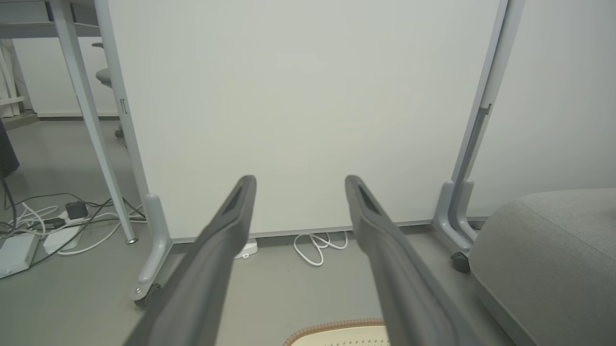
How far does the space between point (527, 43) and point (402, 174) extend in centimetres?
52.5

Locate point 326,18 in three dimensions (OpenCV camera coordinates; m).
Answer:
(0.044, -0.358, 0.564)

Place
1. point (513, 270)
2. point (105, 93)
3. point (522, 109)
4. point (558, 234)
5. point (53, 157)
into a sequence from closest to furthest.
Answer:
point (558, 234)
point (513, 270)
point (522, 109)
point (53, 157)
point (105, 93)

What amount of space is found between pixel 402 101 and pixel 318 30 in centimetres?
30.4

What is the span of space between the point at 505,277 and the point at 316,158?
53.4 centimetres

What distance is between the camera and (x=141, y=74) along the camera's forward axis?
55.4cm

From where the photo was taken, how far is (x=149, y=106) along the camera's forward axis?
584mm

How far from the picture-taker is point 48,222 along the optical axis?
842mm

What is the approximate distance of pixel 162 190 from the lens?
0.677m

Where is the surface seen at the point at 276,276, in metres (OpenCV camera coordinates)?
(-0.097, 0.345, 0.720)

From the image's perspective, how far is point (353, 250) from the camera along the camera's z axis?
2.724ft

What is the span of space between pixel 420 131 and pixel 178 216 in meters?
0.794

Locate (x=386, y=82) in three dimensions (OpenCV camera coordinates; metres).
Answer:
(0.215, -0.228, 0.647)

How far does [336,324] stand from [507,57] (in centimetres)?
84.5

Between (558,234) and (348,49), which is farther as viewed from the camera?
(348,49)

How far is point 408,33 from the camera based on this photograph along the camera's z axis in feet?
1.983

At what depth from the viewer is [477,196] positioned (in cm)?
86.5

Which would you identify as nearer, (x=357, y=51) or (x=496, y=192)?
(x=357, y=51)

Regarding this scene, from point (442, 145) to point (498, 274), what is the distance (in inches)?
15.44

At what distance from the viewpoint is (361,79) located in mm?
634

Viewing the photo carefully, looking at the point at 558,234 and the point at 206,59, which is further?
the point at 206,59

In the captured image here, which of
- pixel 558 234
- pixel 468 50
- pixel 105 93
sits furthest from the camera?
pixel 105 93

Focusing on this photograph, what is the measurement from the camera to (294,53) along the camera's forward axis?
585mm
